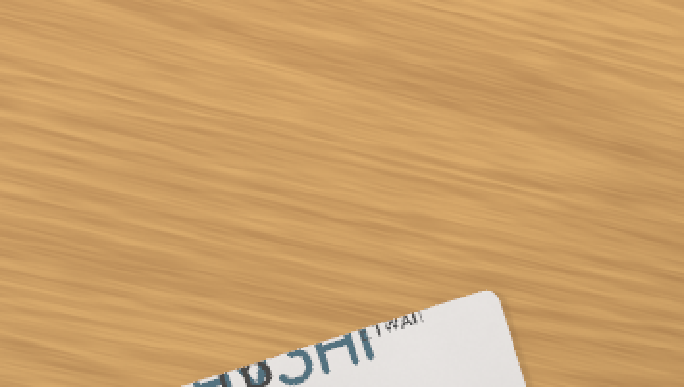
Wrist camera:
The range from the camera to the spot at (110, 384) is 0.245 meters.
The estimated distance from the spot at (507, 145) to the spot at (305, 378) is 0.075 meters.
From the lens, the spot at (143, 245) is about 0.245 meters away.
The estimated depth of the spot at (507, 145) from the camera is 0.238 meters.
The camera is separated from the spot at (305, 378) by 0.240 meters.
